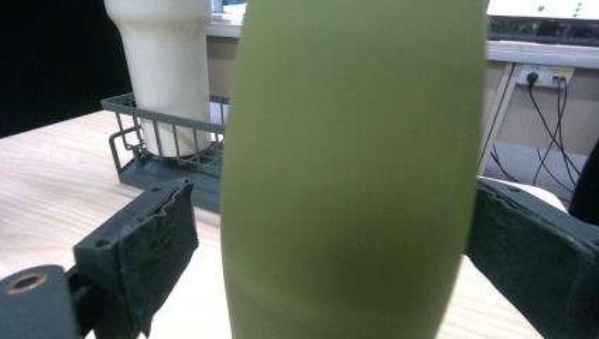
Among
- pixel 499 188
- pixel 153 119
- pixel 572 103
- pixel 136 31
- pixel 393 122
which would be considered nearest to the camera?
pixel 393 122

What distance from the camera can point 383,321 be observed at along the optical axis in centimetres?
7.5

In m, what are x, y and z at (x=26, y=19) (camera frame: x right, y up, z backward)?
(-0.929, 0.518, -1.042)

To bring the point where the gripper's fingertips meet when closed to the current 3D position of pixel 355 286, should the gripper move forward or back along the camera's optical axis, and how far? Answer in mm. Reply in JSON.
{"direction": "back", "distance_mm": 42}

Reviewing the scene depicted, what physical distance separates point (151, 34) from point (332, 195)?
289 mm

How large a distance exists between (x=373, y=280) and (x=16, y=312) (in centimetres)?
6.6

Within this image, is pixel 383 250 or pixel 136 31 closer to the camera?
pixel 383 250

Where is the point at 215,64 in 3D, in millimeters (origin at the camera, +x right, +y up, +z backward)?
(-496, 637, -1831)

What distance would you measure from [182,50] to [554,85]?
4.894ft

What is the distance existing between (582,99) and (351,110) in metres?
1.620

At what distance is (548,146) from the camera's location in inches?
52.35

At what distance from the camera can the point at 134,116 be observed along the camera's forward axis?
32.4 cm

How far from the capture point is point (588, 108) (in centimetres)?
120.9

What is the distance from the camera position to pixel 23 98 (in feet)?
3.602

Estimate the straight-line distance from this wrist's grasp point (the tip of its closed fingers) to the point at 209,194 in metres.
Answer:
0.251

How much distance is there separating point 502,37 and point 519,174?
2.190ft

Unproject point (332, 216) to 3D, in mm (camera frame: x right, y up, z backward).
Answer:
(7, -10, -66)

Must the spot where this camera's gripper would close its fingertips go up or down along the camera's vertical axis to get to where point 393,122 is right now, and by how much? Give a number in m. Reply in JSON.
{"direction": "up", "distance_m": 0.018}

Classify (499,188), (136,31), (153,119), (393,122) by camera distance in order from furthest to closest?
(153,119), (136,31), (499,188), (393,122)

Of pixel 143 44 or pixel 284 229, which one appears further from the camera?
pixel 143 44

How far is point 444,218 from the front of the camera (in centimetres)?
6.6

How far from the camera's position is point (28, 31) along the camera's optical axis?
105.5cm

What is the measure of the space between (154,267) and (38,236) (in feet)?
1.010

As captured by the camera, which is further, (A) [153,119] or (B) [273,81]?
(A) [153,119]

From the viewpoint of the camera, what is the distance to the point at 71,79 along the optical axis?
1.192 m

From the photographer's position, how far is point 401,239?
6.6 centimetres

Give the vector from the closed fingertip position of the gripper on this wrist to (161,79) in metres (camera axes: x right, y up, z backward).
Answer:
(-0.145, 0.099, -0.191)
